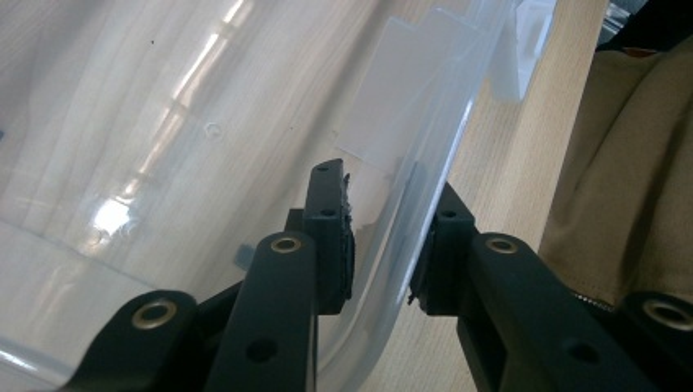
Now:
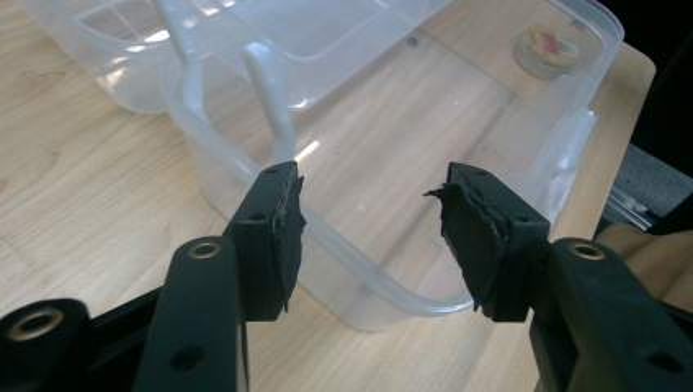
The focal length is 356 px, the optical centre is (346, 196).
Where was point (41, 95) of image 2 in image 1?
out of view
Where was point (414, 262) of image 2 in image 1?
hidden
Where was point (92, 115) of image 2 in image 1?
out of view
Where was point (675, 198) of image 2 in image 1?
out of view
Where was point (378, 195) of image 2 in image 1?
[241, 99]
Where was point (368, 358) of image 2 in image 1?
hidden
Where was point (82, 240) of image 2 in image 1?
out of view
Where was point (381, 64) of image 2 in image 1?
out of view
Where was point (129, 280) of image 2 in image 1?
out of view
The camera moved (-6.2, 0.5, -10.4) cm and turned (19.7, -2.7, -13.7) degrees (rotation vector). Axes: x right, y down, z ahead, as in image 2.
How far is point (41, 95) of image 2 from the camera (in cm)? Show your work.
Match in image 1: out of view, so can't triangulate
Depth ≈ 26.6 cm
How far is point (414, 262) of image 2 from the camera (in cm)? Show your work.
Match in image 1: hidden, so can't triangulate
Depth ≈ 26.3 cm
